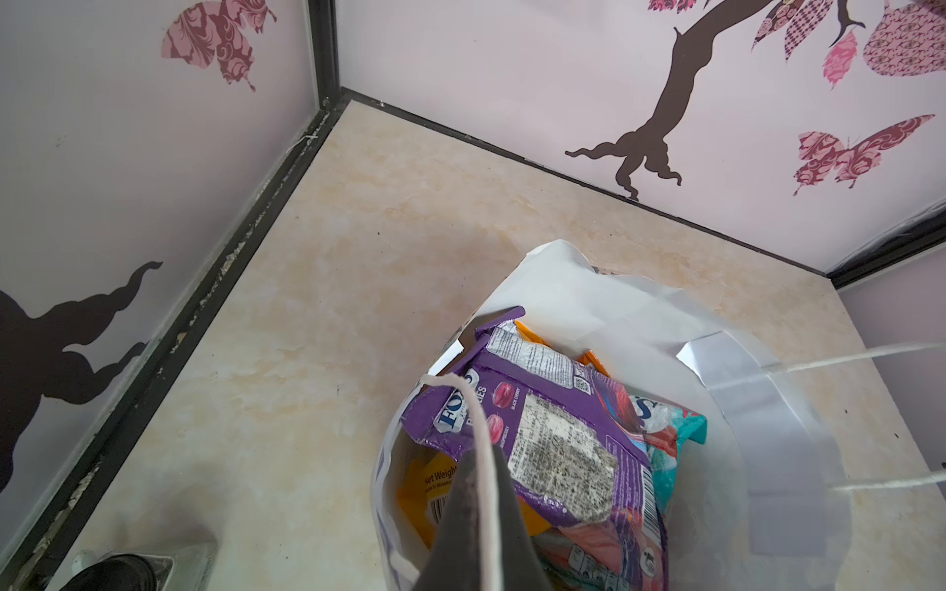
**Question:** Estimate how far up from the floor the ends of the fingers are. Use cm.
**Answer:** 28.9 cm

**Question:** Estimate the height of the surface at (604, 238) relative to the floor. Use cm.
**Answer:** 0.0 cm

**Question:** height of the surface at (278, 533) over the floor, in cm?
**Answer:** 0.0 cm

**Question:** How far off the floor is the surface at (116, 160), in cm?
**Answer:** 12.1 cm

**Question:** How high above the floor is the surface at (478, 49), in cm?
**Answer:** 12.7 cm

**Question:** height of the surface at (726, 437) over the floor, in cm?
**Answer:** 20.3 cm

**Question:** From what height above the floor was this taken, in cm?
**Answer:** 39.2 cm

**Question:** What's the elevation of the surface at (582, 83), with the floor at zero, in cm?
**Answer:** 13.9 cm

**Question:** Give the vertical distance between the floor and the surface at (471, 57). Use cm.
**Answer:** 11.3 cm

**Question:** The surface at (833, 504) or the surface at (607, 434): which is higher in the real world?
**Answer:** the surface at (833, 504)

